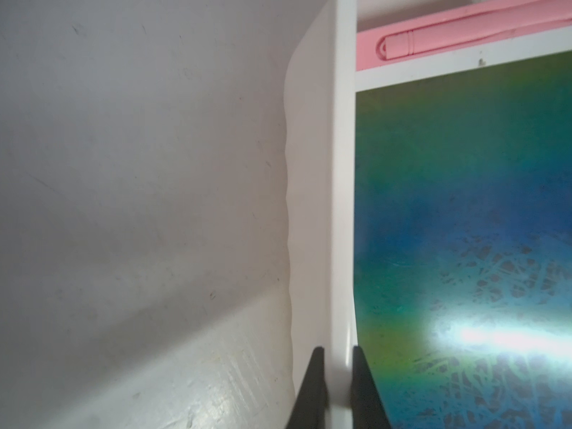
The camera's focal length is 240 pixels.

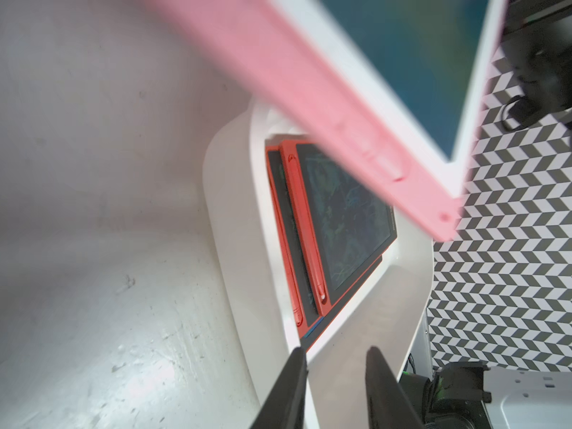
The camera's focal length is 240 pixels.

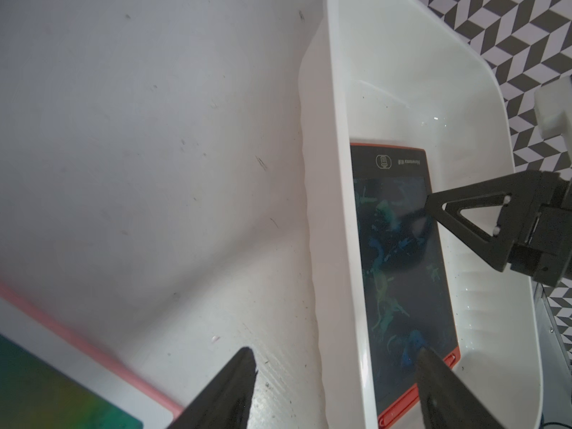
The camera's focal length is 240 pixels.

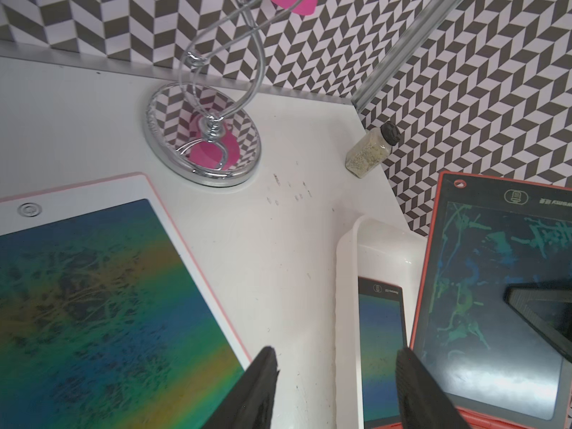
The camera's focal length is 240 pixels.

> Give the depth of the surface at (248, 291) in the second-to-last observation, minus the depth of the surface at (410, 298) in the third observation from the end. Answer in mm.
-148 millimeters
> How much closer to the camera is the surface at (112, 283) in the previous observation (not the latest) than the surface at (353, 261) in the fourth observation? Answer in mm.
218 millimeters
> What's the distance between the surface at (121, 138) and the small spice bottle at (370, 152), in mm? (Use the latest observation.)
392 millimeters
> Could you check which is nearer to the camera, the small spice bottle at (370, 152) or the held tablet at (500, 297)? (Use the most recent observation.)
the held tablet
